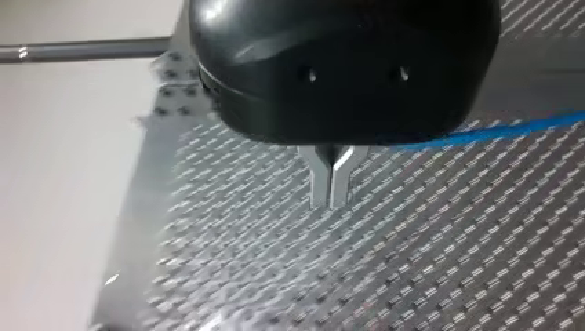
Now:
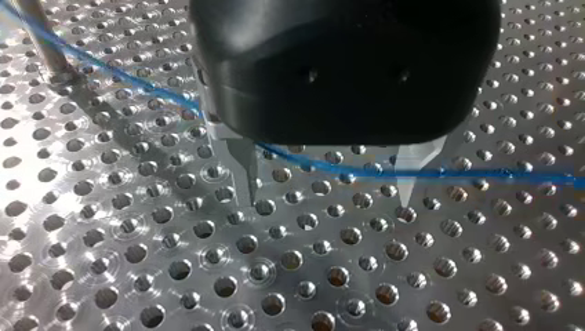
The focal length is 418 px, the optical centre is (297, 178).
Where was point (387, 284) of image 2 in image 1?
out of view
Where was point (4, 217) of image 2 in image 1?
out of view
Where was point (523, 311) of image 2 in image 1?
out of view
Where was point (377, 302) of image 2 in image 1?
out of view
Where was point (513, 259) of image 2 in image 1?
out of view
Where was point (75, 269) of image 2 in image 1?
out of view
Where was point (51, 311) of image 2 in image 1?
out of view
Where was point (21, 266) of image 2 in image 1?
out of view
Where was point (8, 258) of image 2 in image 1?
out of view
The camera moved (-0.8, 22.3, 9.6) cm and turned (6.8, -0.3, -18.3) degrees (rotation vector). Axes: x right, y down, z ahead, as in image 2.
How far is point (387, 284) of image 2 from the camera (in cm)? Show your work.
In image 1: out of view, so can't triangulate
Depth by eye ≈ 16.8 cm
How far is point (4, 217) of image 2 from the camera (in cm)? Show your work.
In image 1: out of view, so can't triangulate
Depth by eye ≈ 18.1 cm
